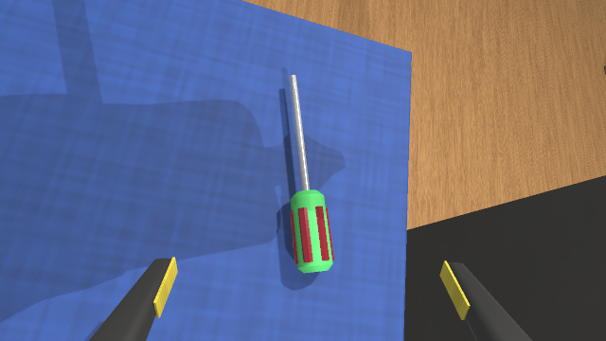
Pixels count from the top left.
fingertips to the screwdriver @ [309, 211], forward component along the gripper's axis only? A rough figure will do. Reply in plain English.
The screwdriver @ [309, 211]: 5 centimeters.
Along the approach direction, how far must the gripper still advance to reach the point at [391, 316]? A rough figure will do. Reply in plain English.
Roughly 3 centimeters.
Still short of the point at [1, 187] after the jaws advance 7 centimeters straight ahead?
no
